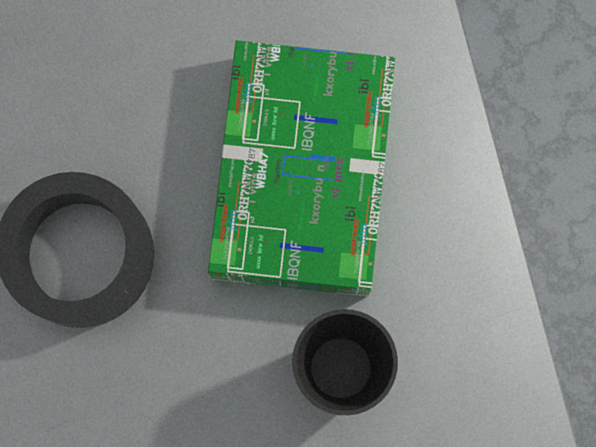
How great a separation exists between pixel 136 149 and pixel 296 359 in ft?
0.732

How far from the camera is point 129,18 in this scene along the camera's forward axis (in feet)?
3.525

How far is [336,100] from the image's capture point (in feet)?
3.328

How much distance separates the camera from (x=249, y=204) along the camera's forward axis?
39.53 inches

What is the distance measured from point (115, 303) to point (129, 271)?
24 millimetres

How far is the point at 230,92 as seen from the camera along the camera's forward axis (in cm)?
101.5

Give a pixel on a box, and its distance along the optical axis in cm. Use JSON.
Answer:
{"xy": [302, 168], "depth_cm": 100.7}

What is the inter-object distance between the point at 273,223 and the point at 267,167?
1.55 inches

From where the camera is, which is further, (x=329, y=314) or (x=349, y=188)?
(x=349, y=188)

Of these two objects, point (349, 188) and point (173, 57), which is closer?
point (349, 188)

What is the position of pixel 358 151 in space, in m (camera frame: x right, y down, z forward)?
(0.043, -0.051, 1.009)

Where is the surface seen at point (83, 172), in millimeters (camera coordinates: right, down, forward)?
(-158, -38, 1058)

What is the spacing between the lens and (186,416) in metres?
1.033

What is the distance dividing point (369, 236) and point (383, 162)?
2.12 inches

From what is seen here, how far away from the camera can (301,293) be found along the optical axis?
1.045 metres

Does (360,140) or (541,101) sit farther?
(541,101)

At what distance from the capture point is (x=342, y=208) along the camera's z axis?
39.51 inches

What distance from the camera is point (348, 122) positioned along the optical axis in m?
1.012
